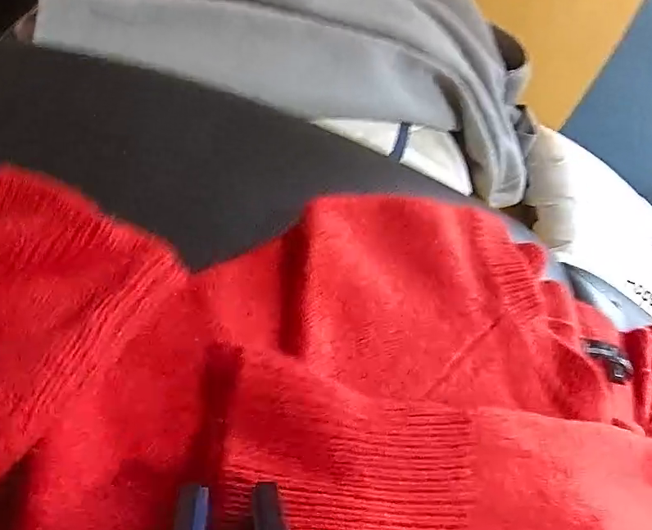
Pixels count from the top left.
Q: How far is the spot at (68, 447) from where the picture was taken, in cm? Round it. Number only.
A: 11
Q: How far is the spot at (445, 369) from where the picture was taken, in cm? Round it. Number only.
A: 18
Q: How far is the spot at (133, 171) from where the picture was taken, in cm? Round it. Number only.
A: 20
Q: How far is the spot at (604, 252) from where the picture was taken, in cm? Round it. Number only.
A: 59
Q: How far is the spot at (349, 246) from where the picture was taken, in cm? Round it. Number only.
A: 19
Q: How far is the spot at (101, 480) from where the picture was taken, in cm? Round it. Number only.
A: 11
